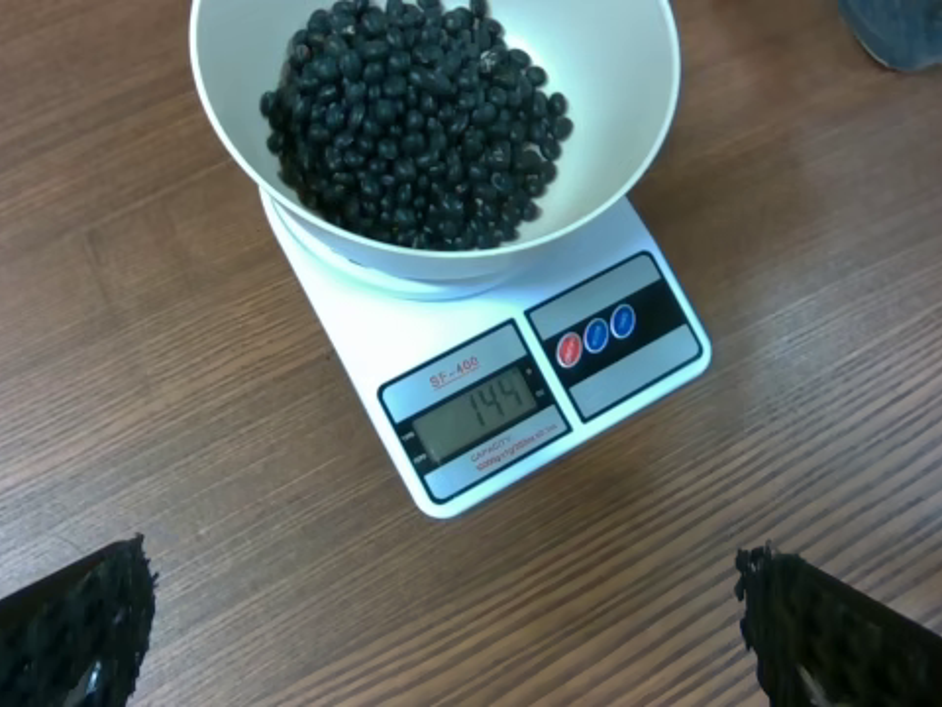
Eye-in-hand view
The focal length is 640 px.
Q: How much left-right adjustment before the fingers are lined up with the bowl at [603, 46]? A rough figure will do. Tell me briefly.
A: Best guess: 0.06 meters to the right.
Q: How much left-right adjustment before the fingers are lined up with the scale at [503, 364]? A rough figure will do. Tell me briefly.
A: Best guess: 0.02 meters to the right.
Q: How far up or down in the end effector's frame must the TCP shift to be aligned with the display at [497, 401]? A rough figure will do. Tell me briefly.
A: Move the gripper 0.07 meters down.
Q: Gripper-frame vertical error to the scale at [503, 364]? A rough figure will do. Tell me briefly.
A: Shift 0.05 meters down.
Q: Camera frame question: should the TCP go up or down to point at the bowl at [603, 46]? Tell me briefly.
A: It's up.
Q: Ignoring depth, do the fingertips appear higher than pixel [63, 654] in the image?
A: Yes.
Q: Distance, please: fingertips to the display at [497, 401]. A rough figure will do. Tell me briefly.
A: I estimate 0.18 meters.
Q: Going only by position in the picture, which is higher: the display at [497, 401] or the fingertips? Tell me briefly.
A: In the picture, the display at [497, 401] appears higher than the fingertips.
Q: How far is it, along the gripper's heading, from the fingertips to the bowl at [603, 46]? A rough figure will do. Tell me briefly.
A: 0.22 meters forward.
